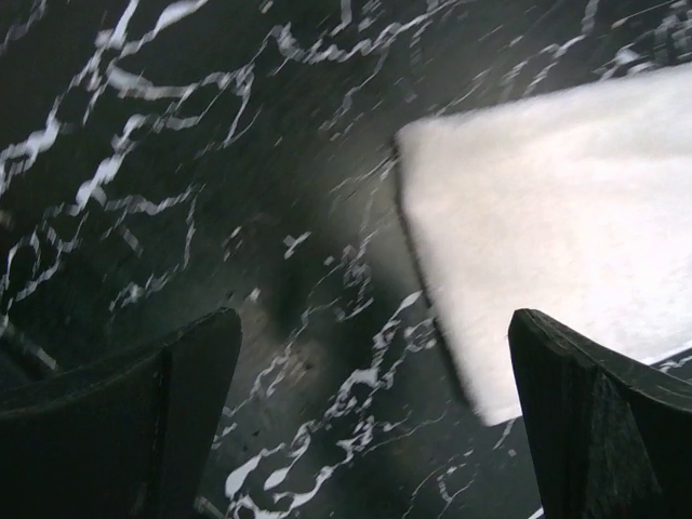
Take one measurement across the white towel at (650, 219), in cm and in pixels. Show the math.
Actual span: about 15.3 cm
Opposite edges: (620, 79), (679, 352)
Span in the image = sqrt((679 - 620)^2 + (352 - 79)^2) = 279 px
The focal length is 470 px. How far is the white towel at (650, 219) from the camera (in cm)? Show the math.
Depth = focal length * actual span / span in the image = 470 * 15.3 / 279 = 25.8 cm
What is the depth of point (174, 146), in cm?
24.1
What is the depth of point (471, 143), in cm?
23.7
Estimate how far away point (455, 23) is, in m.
0.256
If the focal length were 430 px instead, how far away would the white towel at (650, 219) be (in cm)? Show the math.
Depth = focal length * actual span / span in the image = 430 * 15.3 / 279 = 23.6 cm
